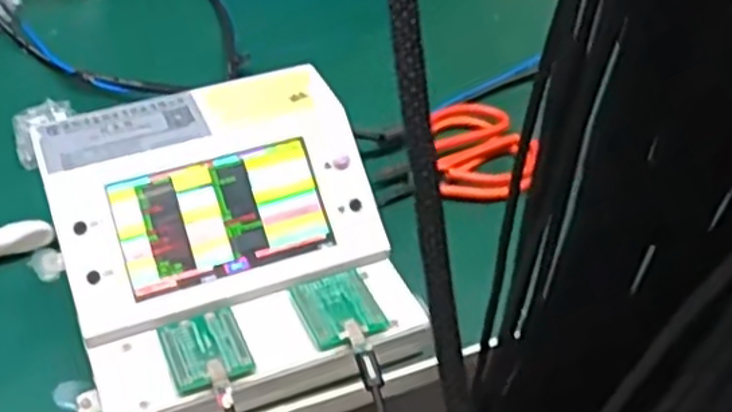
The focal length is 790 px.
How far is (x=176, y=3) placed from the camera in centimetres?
68.6

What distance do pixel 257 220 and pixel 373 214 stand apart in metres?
0.064

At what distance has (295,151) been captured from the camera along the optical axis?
433mm

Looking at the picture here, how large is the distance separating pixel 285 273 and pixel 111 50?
361 millimetres

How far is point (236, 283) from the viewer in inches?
16.09

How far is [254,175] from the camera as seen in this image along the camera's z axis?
42.4 centimetres

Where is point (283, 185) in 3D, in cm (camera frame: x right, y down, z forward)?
(-4.6, -1.2, 42.8)

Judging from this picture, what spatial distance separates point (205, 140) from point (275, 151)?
3.9 cm

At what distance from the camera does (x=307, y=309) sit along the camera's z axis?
0.407m

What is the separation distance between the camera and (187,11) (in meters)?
0.690

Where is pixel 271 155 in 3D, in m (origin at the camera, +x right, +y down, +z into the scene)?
(-0.053, -0.028, 0.429)

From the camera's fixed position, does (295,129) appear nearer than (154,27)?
Yes

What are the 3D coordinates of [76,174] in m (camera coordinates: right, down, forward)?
(-0.150, -0.016, 0.391)

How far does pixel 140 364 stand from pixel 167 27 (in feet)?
1.303

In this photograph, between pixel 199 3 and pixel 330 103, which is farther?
pixel 199 3

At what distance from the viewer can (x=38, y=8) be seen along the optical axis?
0.639 metres

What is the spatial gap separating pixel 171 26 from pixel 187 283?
1.192 feet

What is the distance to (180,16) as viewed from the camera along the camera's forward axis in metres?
0.689

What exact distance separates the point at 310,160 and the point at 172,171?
0.249 feet

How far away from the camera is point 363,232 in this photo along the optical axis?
0.434 metres
